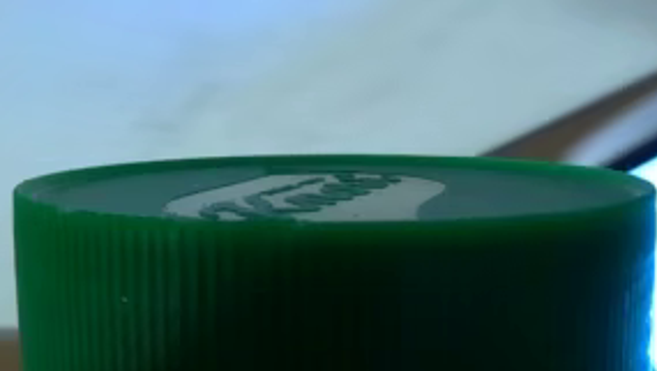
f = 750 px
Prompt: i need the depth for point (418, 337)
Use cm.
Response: 5.9 centimeters.

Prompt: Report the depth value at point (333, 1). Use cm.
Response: 21.7 centimeters.

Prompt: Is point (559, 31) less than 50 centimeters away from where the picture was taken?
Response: Yes.

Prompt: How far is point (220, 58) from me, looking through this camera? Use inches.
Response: 9.6 inches.

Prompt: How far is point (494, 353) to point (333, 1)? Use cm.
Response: 17.0 centimeters.

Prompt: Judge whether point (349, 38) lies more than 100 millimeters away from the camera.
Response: Yes.

